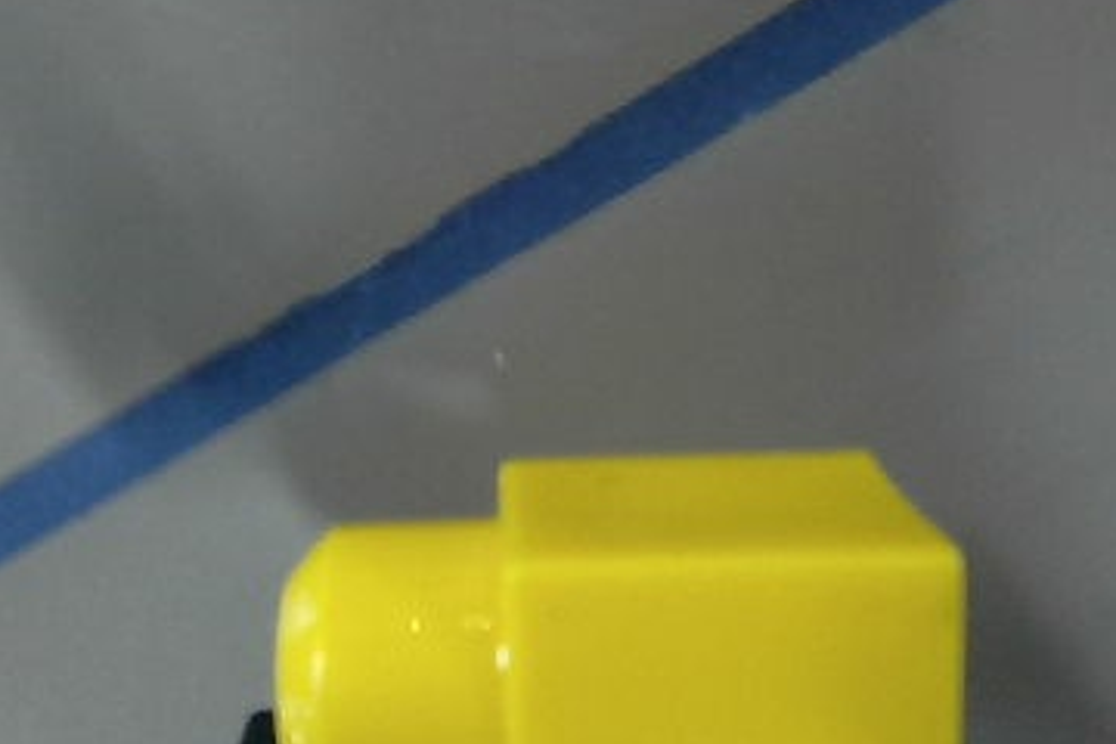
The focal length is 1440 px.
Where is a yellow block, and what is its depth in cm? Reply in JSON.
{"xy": [723, 705], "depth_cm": 11.7}
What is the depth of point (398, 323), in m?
0.198
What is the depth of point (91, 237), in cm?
20.0
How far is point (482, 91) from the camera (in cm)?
19.2
